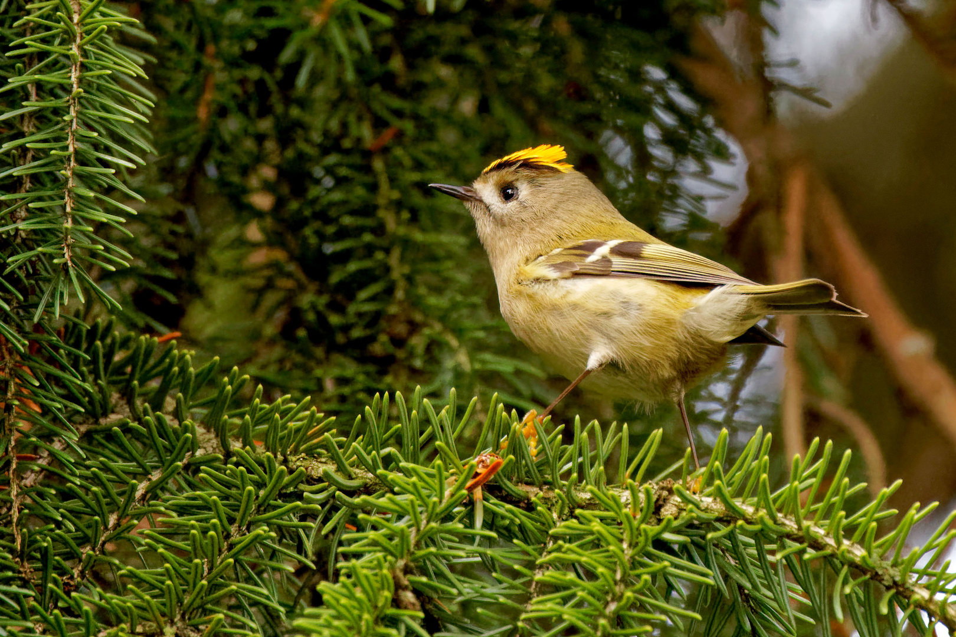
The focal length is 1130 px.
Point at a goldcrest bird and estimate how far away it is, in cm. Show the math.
Pixel: (613, 286)
Edges: (433, 187), (781, 344)
Apparent size = √((781 - 433)² + (344 - 187)²) = 382 px
Real size ≈ 7.6 cm
Depth = focal length × real size / apparent size = 1130 × 7.6 / 382 = 22.5 cm
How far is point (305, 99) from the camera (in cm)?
22.7
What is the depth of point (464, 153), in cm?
23.5
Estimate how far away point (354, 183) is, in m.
0.22
